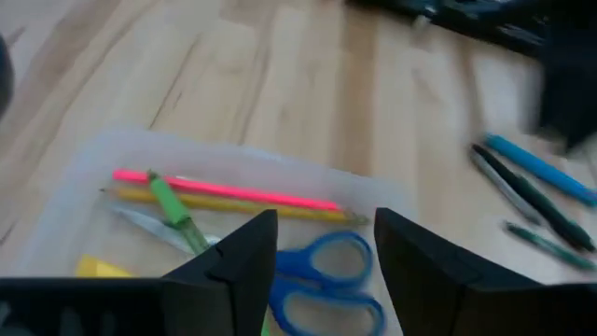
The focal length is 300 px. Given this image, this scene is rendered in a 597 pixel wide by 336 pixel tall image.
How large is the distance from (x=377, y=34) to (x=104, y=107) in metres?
0.30

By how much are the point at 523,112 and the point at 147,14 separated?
422mm

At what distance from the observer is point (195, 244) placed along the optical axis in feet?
0.63

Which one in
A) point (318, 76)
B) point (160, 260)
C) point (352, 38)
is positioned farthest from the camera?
point (352, 38)

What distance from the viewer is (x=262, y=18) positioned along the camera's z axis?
0.33 meters

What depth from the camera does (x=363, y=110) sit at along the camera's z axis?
294 mm

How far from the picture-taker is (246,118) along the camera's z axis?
26.0 cm

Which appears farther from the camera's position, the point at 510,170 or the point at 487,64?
the point at 487,64

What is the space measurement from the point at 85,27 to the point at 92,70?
0.175 ft

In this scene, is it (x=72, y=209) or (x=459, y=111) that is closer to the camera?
(x=72, y=209)

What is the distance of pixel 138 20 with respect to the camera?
0.939ft

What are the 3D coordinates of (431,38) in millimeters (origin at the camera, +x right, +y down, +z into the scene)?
(164, -166, 376)

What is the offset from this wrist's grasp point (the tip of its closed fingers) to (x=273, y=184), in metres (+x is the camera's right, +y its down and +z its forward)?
(-0.031, -0.009, 0.127)

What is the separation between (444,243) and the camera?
0.252 ft

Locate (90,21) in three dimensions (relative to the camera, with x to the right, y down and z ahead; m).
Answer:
(-0.191, -0.136, 0.273)

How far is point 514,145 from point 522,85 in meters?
0.12

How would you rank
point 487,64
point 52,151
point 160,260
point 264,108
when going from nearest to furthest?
1. point 160,260
2. point 52,151
3. point 264,108
4. point 487,64

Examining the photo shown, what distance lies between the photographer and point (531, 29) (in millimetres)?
385

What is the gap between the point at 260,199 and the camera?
221 mm

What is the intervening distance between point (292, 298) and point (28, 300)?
16.8 cm

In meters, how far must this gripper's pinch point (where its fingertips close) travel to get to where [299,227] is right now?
0.11

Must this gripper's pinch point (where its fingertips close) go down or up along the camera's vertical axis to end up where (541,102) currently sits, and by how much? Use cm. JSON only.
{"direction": "up", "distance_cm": 5.5}

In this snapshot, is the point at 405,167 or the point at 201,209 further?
the point at 405,167

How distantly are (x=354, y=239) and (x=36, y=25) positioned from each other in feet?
1.05

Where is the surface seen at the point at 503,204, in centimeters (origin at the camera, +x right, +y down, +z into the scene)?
(18.8, 3.1, 27.8)

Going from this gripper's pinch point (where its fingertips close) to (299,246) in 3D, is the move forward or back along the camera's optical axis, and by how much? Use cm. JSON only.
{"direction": "forward", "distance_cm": 10.3}

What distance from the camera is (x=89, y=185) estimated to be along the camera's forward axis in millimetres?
201
